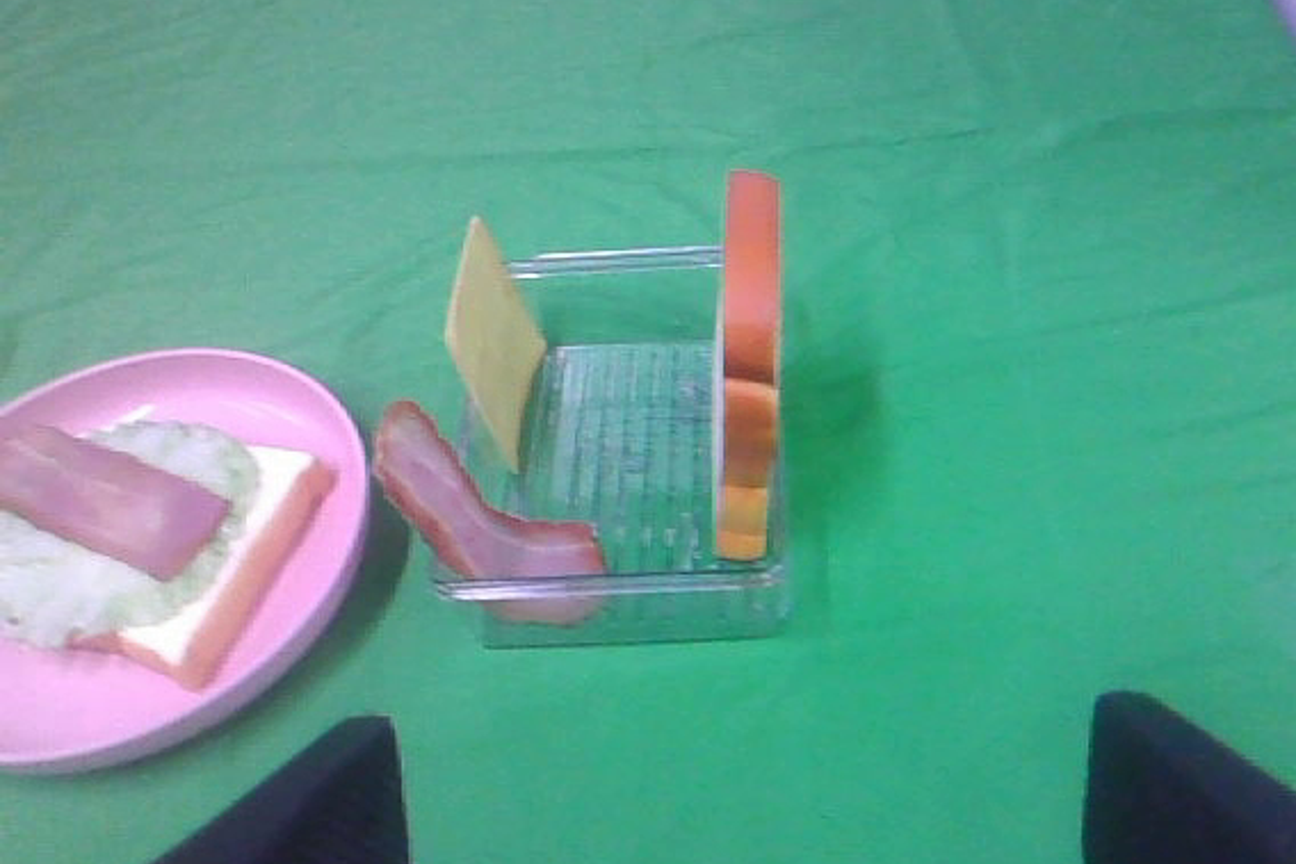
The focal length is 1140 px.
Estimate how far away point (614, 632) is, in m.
0.45
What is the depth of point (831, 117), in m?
0.67
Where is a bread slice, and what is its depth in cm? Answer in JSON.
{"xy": [190, 644], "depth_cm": 43.9}
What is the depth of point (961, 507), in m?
0.48
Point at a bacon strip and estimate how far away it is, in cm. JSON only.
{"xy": [103, 500], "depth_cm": 47.7}
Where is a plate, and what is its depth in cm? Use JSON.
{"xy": [83, 710], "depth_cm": 44.2}
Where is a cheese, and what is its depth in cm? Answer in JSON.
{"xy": [493, 340], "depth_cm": 50.6}
